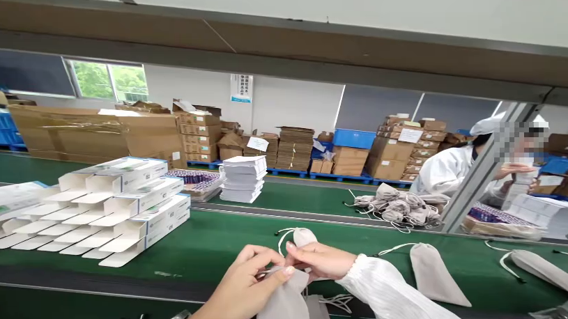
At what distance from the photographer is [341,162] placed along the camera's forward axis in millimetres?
3387

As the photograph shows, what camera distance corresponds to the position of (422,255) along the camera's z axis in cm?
42.0

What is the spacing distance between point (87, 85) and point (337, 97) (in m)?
8.448

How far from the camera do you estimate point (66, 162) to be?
42.90 inches

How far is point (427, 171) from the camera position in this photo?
104.6cm

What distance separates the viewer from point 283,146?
3322mm

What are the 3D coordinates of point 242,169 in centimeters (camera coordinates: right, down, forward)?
(-12.6, 4.5, 67.7)

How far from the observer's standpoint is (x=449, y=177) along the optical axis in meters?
0.962

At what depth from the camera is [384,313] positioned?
0.188m

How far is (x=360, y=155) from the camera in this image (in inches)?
128.61

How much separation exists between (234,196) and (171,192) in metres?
0.212

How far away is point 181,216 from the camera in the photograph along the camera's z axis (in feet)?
1.756

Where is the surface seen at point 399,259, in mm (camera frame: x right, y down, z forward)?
(270, 305, 439)

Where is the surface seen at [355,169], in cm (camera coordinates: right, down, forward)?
(109.8, 20.5, 331.4)
